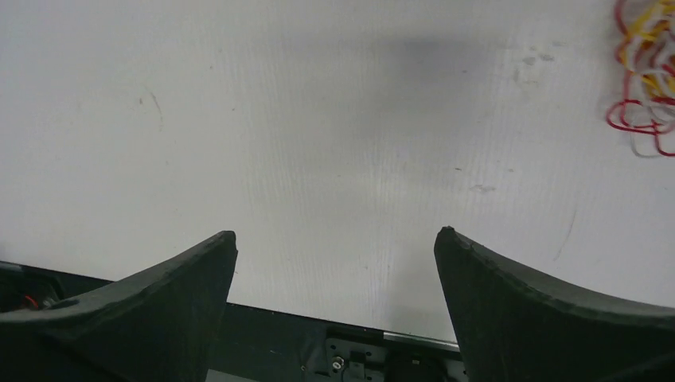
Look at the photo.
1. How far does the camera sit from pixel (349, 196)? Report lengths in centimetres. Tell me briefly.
Seen from the camera, pixel (349, 196) lies at a depth of 29.8 cm.
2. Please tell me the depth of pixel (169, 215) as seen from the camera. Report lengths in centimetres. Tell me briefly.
Along the camera's viewing axis, pixel (169, 215) is 36.8 cm out.
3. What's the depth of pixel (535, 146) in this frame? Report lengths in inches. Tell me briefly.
Measured from the camera, pixel (535, 146) is 9.4 in away.
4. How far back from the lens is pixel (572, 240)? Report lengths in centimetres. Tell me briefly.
Seen from the camera, pixel (572, 240) lies at a depth of 26.1 cm.
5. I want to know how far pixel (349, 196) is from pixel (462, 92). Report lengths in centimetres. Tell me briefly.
Pixel (349, 196) and pixel (462, 92) are 12.2 cm apart.
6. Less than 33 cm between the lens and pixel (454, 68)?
Yes.
